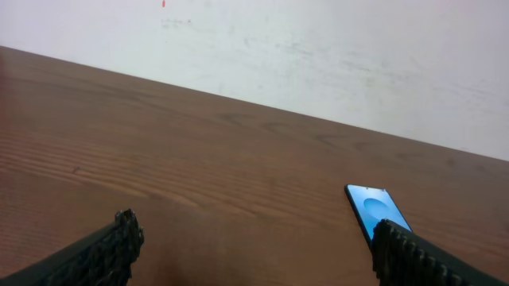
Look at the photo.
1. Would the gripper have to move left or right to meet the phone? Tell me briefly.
Looks like right.
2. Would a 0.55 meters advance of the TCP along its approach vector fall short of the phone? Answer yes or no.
No
